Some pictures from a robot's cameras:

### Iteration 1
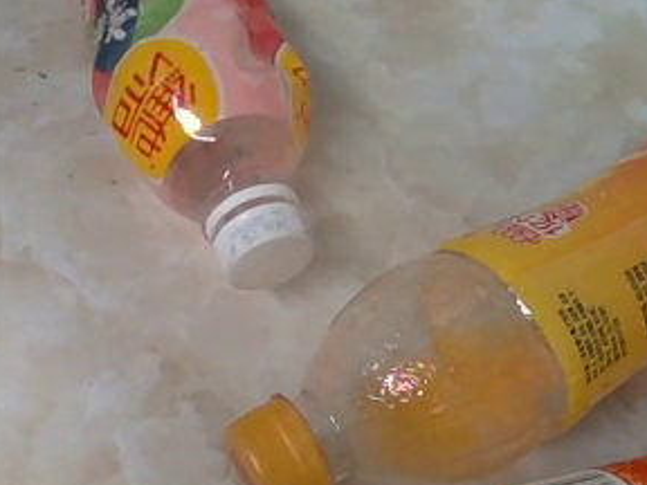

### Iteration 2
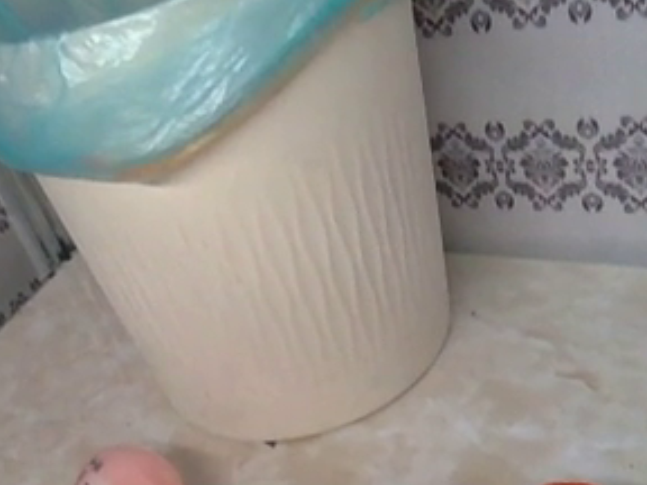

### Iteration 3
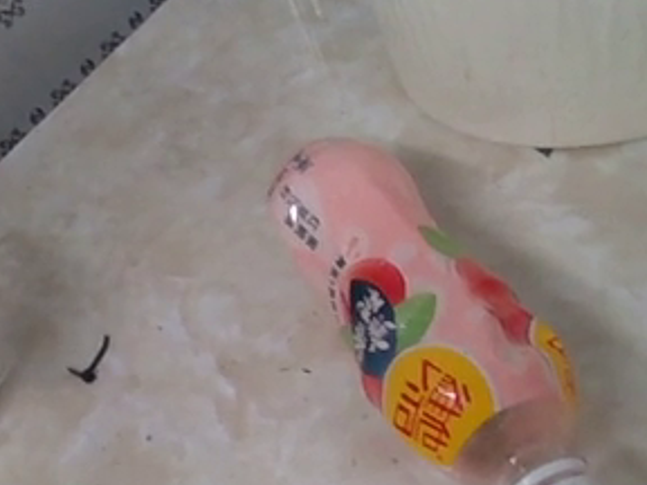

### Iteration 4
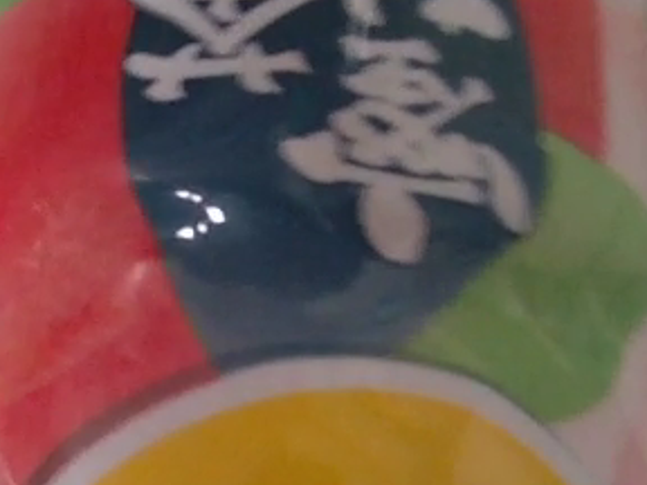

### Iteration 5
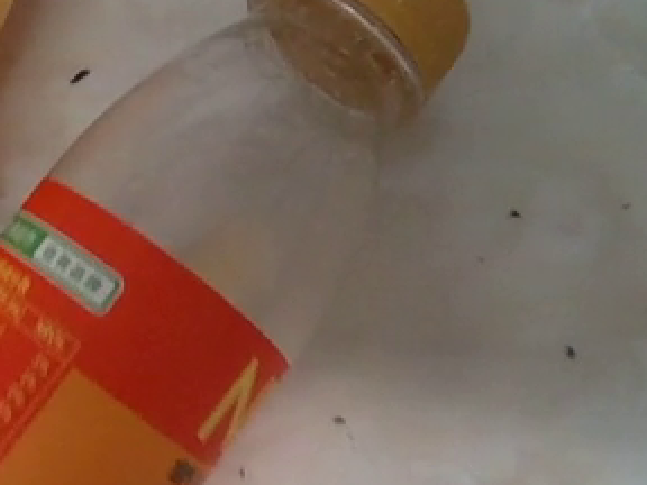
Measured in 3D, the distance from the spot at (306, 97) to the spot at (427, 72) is 0.9 inches.
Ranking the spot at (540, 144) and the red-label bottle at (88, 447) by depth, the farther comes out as the spot at (540, 144).
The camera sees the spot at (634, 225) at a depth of 7.7 inches.
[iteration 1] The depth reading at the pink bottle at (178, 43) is 11.1 inches.
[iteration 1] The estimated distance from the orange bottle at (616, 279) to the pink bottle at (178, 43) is 5.7 inches.
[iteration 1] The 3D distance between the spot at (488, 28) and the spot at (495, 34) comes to 0.2 inches.
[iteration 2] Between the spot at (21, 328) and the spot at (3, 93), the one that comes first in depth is the spot at (3, 93).
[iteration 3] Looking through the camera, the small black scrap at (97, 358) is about 17.9 inches away.
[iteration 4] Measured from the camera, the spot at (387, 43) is 2.5 inches away.
